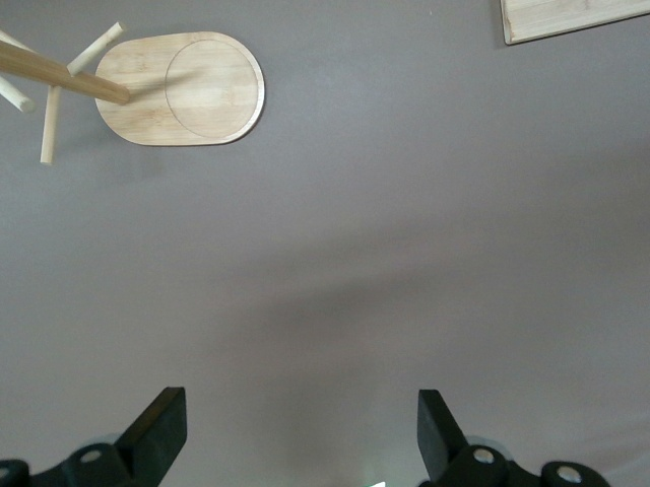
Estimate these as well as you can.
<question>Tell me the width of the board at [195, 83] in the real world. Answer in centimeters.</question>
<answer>17.3 cm or so.</answer>
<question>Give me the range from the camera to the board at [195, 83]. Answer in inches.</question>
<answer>Depth: 19.7 in.</answer>
